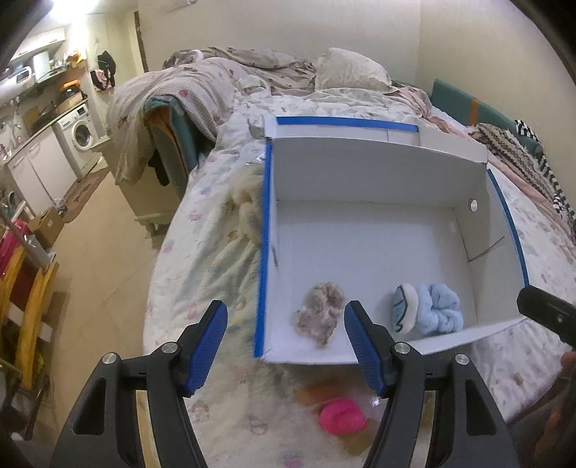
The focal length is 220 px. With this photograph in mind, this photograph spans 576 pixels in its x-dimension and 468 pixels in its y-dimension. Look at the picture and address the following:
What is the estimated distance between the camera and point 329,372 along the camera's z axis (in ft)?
0.743

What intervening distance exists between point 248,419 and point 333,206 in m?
0.316

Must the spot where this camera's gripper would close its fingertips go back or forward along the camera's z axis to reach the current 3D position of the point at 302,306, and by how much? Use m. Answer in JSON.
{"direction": "forward", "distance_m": 0.131}

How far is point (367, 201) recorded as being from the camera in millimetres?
332

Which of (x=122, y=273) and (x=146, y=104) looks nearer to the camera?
(x=146, y=104)

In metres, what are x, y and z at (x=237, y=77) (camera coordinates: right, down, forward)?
(-0.230, -0.802, 0.826)

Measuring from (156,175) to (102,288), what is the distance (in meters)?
0.702

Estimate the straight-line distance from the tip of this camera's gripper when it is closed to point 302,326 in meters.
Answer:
0.144

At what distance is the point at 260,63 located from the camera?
1063 millimetres

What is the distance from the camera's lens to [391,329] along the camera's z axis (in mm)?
250

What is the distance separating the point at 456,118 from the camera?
0.908 meters

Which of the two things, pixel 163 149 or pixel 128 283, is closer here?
pixel 163 149

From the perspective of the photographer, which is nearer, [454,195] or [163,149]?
[454,195]

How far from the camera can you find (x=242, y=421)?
0.621ft

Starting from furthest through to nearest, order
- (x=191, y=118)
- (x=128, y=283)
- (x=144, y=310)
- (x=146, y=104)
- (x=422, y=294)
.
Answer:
(x=128, y=283)
(x=144, y=310)
(x=191, y=118)
(x=146, y=104)
(x=422, y=294)

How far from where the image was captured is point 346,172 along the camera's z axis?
0.278 m

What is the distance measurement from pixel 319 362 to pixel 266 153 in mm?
208

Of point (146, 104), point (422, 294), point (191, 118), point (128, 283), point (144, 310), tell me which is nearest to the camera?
point (422, 294)

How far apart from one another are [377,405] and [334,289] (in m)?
0.160

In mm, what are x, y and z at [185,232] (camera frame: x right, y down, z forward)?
(-170, -21, 348)

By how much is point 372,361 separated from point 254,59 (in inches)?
62.21

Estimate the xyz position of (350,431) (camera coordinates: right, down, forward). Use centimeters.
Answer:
(6.6, 19.0, 16.0)

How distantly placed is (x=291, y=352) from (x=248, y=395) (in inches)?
2.93

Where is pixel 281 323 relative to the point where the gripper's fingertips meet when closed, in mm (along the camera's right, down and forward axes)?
(-5, 63, 136)

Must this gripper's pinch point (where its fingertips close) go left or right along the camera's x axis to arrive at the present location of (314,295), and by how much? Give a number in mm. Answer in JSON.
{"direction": "right", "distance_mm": 36}

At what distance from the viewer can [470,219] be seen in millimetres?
279

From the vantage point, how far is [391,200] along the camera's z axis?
327mm
